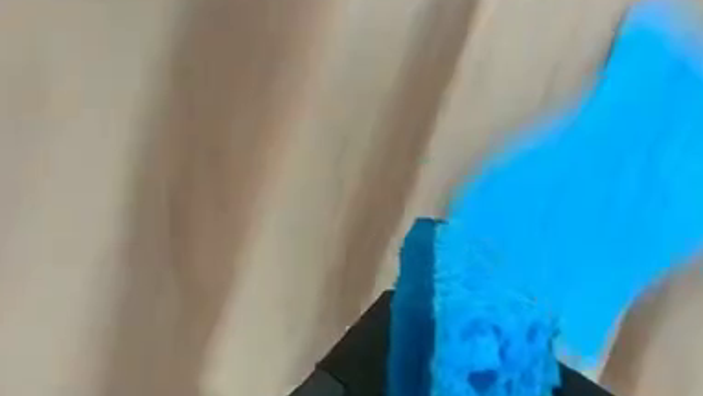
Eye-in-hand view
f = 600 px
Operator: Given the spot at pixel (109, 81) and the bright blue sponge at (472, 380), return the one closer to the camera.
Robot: bright blue sponge at (472, 380)
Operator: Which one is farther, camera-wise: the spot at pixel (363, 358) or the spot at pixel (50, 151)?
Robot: spot at pixel (50, 151)
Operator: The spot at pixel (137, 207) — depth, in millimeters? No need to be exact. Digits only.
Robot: 189
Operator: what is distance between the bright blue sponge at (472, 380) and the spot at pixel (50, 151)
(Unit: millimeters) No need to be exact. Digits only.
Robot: 169
